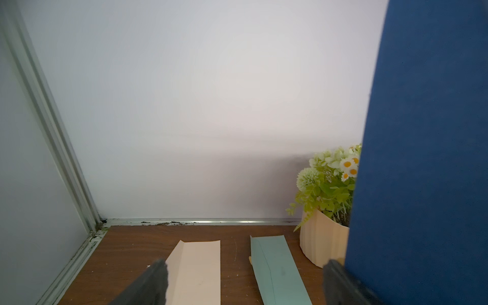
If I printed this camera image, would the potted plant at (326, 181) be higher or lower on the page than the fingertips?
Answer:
higher
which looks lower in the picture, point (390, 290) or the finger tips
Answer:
point (390, 290)
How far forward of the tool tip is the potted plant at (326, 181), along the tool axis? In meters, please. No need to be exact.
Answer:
0.27
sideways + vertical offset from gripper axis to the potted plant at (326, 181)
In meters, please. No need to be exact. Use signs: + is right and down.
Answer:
[+0.19, +0.12]
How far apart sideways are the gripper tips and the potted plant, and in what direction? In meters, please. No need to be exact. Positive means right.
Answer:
+0.19
